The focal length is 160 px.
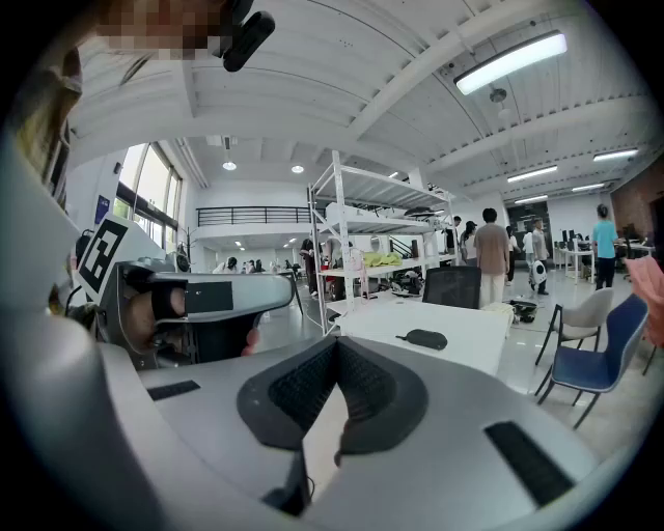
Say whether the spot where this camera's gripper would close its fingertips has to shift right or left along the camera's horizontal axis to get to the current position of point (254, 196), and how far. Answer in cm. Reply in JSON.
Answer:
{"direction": "left", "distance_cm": 382.1}

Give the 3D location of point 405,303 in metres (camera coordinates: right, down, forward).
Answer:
(0.527, 0.325, 1.102)

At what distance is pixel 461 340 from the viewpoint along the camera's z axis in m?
0.502

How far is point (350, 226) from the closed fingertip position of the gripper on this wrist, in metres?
1.417

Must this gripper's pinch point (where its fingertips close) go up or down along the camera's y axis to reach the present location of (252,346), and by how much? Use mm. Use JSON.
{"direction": "down", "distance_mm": 39}

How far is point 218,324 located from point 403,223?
5.291ft

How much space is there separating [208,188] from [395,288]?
28.424ft

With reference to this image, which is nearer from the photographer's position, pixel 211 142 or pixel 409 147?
pixel 409 147

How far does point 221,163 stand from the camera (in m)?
4.972

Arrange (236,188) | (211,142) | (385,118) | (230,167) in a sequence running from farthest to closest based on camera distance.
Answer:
(236,188) > (230,167) > (211,142) > (385,118)

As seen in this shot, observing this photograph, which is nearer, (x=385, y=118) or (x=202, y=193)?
(x=385, y=118)

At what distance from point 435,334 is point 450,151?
3396 millimetres

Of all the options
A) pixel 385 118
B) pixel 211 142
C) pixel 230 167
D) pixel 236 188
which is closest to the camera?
pixel 385 118

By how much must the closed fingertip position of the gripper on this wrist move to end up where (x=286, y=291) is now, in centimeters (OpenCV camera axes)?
(-3.8, -2.4, 3.4)

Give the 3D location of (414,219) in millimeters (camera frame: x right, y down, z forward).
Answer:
(1024, -532, 1867)

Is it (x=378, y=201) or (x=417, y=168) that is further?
(x=417, y=168)

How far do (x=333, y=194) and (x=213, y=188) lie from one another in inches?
297.85

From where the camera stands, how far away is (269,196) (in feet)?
22.717

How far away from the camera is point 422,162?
2643 millimetres

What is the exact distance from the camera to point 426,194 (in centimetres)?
180.1

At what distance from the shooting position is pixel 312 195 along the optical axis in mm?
1657

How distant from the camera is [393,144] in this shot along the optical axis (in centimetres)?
218.5

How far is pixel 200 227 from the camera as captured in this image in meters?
5.702

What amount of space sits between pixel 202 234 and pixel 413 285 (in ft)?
26.453

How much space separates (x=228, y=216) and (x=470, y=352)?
8.267 m

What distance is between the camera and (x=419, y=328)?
0.689 metres

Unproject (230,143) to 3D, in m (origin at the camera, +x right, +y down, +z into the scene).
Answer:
(-3.580, -4.005, 4.021)
